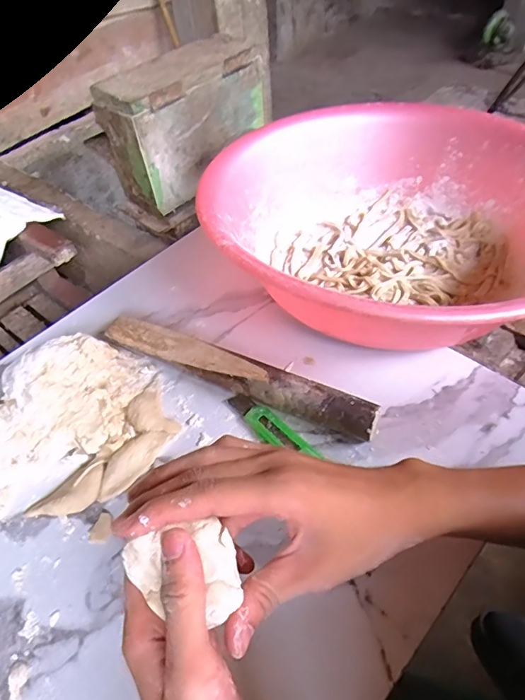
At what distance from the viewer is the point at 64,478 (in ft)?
1.41

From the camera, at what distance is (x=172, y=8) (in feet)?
5.64

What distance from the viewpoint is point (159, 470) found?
266 millimetres

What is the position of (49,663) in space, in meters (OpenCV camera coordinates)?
(-0.154, 0.227, 0.333)

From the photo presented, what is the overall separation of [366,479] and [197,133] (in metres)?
0.88

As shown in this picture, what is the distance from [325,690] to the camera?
12.12 inches

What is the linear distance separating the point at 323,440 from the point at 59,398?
0.25 metres

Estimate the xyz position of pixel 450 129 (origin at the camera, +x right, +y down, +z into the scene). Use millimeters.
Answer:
(247, -290, 604)

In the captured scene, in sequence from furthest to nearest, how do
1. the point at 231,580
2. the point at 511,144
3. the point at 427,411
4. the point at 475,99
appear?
the point at 475,99 > the point at 511,144 > the point at 427,411 > the point at 231,580

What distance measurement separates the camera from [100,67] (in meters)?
1.57

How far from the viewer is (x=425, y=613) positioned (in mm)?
331

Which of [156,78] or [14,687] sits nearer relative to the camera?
[14,687]

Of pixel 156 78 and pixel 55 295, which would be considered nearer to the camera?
pixel 156 78

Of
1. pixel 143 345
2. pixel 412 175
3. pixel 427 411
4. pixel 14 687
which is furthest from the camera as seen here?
pixel 412 175

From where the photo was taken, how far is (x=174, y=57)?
3.082 feet

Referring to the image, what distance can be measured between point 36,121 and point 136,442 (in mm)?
1442

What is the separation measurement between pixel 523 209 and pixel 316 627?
508mm

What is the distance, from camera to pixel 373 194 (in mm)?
661

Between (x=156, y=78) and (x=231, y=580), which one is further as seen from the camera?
(x=156, y=78)

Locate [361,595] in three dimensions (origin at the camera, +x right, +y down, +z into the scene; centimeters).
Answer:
(7.3, 18.1, 34.0)

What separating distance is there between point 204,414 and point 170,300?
0.18 m

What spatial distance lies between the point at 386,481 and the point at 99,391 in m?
0.29

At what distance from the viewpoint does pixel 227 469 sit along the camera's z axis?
0.823 feet
